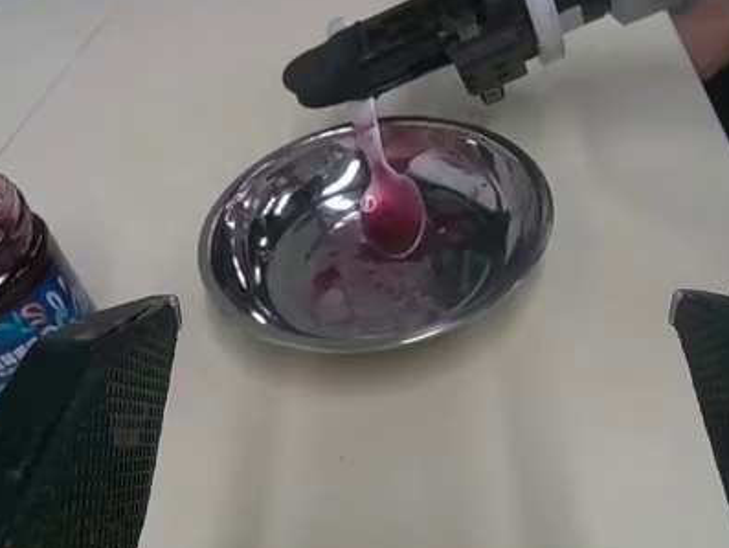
Question: How far from the camera would you say the steel dish at <505, 239> is? [centimeters] No need to be exact. Don't use digits.
Answer: Twenty-eight centimetres.

Question: Ranking the spoon at <384, 182> and the spot at <17, 223> by distance from the camera, which comes out farther?
Answer: The spoon at <384, 182>.

Question: Is the spot at <527, 105> or is the spot at <562, 311> the farther one from the camera?
Answer: The spot at <527, 105>.

Question: Give an estimate of the distance between the spoon at <384, 182> and the spot at <469, 477>. [centimeters] No need to be exact. Don't use digits.
Answer: Thirteen centimetres.

Question: Check whether the distance from the camera to the spot at <316, 370> exceeds 63 centimetres.
Answer: Nope.

Question: the depth at the spot at <469, 477>? [centimeters] No need to be exact. Don't use digits.
Answer: Twenty-three centimetres.

Question: Tell me the distance between the camera and the spot at <669, 2>. [centimeters] No need to be exact. Don't use digits.
Answer: Thirty centimetres.

Question: the depth at the spot at <652, 68>? [centimeters] No need to be exact. Don't use digits.
Answer: Thirty-seven centimetres.

